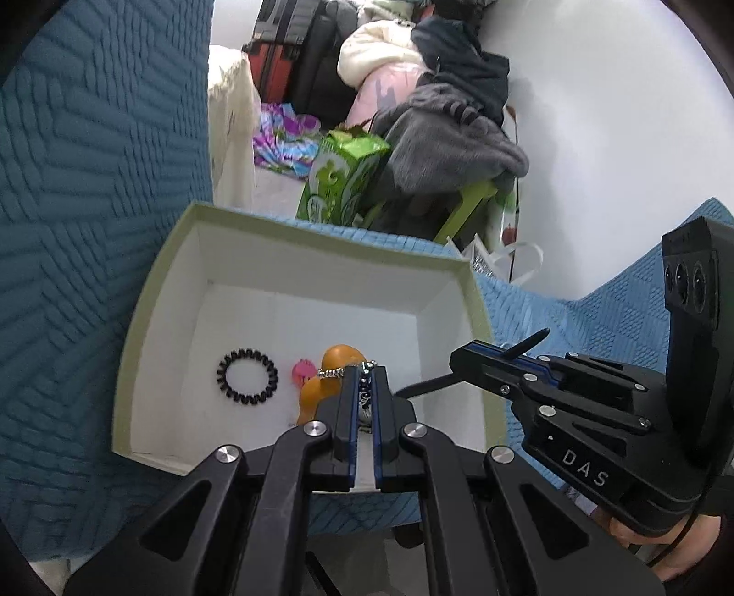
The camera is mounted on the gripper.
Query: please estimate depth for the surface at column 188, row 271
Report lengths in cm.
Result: 19.0 cm
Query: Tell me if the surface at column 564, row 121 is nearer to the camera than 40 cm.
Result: Nope
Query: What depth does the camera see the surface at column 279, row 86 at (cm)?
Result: 100.1 cm
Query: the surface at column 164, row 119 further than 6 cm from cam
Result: Yep
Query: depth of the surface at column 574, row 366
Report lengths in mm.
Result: 117 mm
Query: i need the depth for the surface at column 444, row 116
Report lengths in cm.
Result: 55.1 cm
